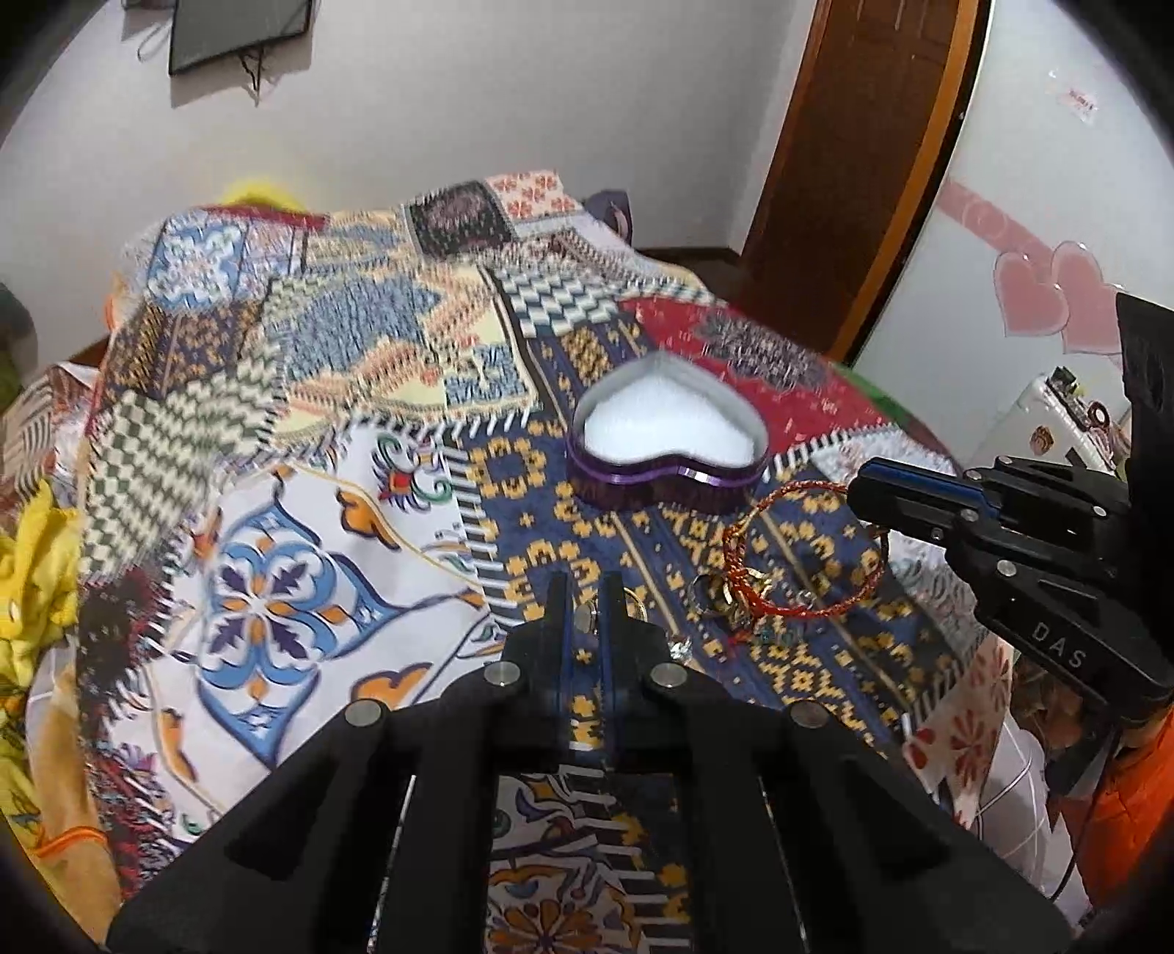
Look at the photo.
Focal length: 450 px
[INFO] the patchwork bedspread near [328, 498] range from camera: 18.0cm
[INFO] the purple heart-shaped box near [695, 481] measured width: 9.9cm
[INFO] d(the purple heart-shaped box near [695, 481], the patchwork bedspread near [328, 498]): 16.9cm
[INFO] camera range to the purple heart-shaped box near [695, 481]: 20.5cm
